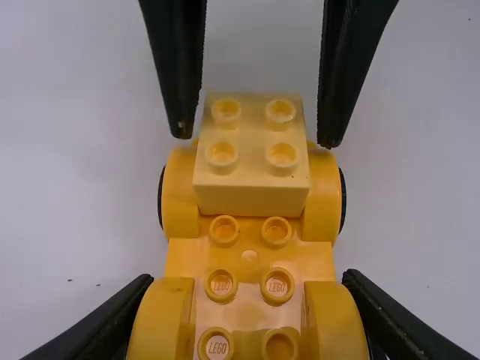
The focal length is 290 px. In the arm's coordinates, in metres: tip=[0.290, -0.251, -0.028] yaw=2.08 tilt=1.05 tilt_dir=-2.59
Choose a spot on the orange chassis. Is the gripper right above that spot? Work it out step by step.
Orange chassis: at (250, 257)
Where the gripper would land: (247, 289)
Offset right in the image ≈ 0.001 m
Offset up in the image ≈ 0.006 m
Image right, in the arm's axes = (cos(yaw), sin(yaw)) = (cos(2.08), sin(2.08)) = (-0.487, 0.873)
Image up, in the arm's axes = (-sin(yaw), cos(yaw)) = (-0.873, -0.487)
Move = offset right · image right + offset up · image up = 0.001 · (-0.487, 0.873) + 0.006 · (-0.873, -0.487) = (-0.006, -0.002) m
New position = tip + move = (0.290, -0.251) + (-0.006, -0.002) = (0.284, -0.253) m
Distance to move = √((-0.006)² + (-0.002)²) = 0.006 m
Lined up (within 0.02 m)? 0.006 < 0.02, so yes
